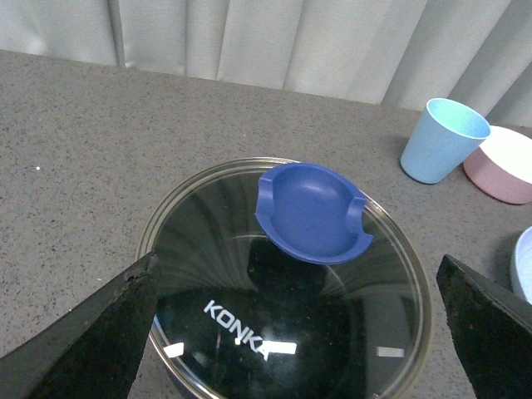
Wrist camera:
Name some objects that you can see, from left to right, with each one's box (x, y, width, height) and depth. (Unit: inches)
1. blue plastic bowl: [255, 163, 117, 101], 6.6 in
2. light blue cup: [401, 98, 89, 86], 13.9 in
3. pink bowl: [463, 126, 69, 78], 17.0 in
4. white bowl: [510, 227, 22, 76], 12.9 in

